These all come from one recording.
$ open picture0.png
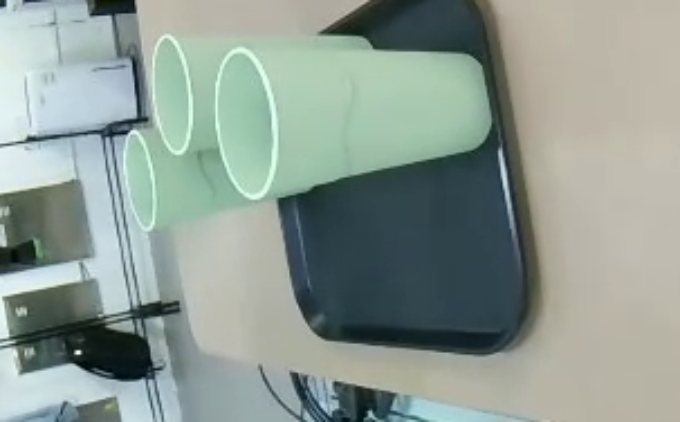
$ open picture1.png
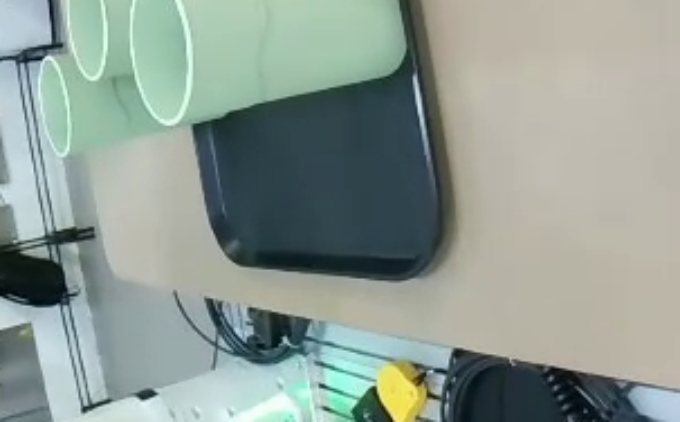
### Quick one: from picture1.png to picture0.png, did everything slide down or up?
Down

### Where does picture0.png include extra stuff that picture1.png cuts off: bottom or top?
Top

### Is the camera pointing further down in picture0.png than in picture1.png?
No

